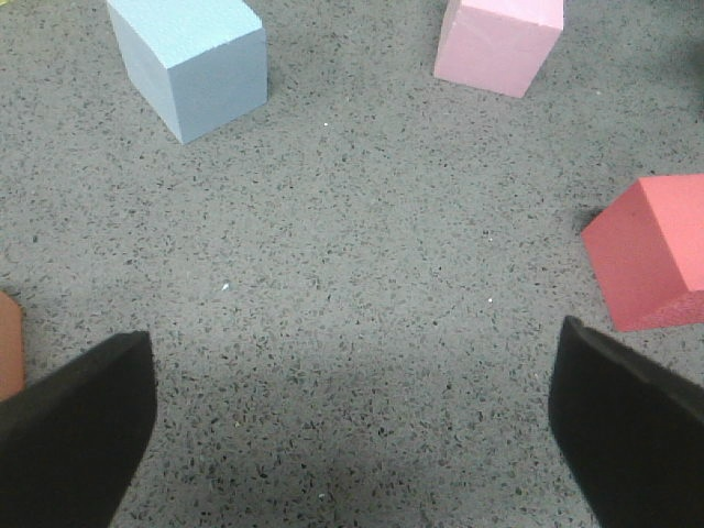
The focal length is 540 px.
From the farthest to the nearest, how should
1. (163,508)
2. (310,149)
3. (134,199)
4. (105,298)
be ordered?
(310,149) > (134,199) > (105,298) > (163,508)

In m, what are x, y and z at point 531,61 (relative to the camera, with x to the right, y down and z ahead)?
(0.112, -0.111, 0.338)

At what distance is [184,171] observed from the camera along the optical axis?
30.7 cm

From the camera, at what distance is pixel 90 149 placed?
0.306m

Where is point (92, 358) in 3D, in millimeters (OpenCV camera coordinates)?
(-39, 18, 81)

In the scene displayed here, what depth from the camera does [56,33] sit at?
0.341m

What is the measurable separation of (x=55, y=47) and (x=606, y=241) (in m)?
0.346

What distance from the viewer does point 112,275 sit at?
0.274 m

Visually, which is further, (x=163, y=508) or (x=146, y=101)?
(x=146, y=101)

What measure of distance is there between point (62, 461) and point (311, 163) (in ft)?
0.862

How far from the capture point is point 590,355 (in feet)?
0.287

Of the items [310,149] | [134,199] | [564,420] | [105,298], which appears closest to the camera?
[564,420]

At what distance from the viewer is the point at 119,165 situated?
0.303 metres

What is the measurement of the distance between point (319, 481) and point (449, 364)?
84 mm

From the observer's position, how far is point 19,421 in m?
0.064

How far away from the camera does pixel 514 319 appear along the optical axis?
0.956 ft

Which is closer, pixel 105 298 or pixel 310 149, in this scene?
pixel 105 298

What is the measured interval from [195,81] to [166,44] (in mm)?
22

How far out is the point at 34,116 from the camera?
31.1 centimetres

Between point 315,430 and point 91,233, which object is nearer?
point 315,430

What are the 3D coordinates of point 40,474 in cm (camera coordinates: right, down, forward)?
(-3.8, 2.8, 6.6)

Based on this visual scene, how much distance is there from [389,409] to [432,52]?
245 millimetres

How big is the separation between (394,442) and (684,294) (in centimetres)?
14.9
